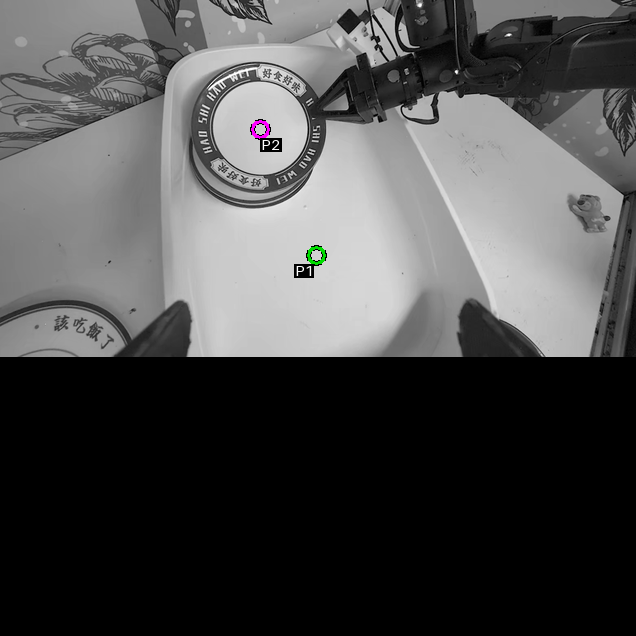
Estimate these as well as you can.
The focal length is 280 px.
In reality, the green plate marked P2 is 0.184 m wide.
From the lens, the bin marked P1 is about 0.369 m away.
